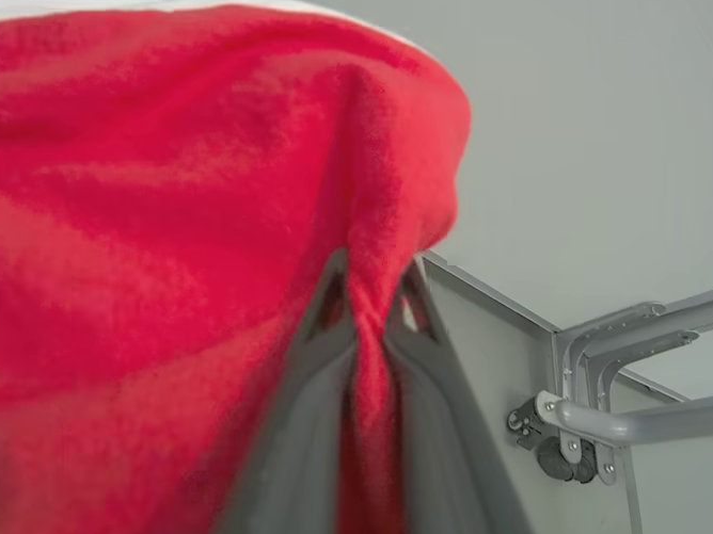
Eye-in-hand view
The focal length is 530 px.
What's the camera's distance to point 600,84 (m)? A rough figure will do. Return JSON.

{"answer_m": 0.50}

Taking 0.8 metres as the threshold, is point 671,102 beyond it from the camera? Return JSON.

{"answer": false}

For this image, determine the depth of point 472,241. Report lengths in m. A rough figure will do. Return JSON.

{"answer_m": 0.75}

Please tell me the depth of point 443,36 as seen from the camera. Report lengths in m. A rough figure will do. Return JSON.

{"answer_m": 0.48}

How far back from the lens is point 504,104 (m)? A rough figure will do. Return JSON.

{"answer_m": 0.54}

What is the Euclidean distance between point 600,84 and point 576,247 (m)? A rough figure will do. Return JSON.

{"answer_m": 0.27}

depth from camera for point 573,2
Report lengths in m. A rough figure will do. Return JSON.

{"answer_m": 0.44}

